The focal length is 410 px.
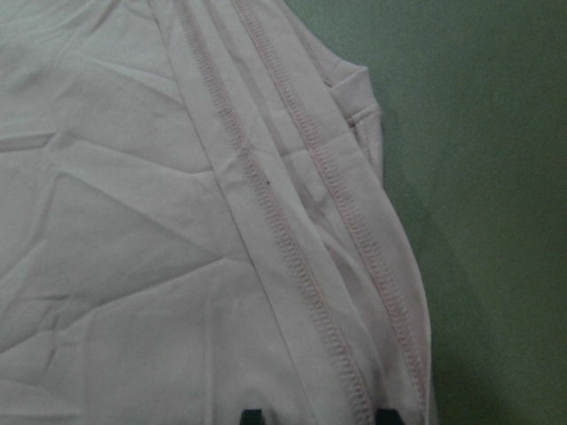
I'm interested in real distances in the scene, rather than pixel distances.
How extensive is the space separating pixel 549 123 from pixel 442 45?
5.8 cm

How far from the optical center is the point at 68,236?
184mm

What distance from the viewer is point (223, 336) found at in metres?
0.164

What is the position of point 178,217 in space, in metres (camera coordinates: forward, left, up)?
(0.180, 0.047, -0.003)

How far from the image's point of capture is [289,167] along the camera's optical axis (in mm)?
180

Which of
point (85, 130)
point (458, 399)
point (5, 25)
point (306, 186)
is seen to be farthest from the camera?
point (5, 25)

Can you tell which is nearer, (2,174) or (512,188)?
(512,188)

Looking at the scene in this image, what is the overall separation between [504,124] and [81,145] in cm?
19.3

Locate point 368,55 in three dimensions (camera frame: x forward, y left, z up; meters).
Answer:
(0.193, -0.040, 0.074)

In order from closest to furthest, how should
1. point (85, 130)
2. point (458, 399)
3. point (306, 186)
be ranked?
point (458, 399), point (306, 186), point (85, 130)

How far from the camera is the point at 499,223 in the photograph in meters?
0.164

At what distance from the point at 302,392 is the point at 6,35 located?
0.237m

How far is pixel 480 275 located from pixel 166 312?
4.98 inches

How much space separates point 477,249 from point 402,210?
3.2 cm

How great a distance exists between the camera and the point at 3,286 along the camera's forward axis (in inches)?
7.09

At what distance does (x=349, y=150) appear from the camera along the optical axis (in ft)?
0.586

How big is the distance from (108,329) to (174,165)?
76 mm

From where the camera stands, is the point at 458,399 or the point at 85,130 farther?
the point at 85,130

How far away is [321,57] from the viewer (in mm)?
195

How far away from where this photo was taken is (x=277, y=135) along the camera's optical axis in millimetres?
185

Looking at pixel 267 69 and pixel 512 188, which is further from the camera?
pixel 267 69

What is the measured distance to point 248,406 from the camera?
15.5 cm

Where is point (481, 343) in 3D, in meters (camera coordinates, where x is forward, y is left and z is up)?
(0.152, -0.073, -0.049)
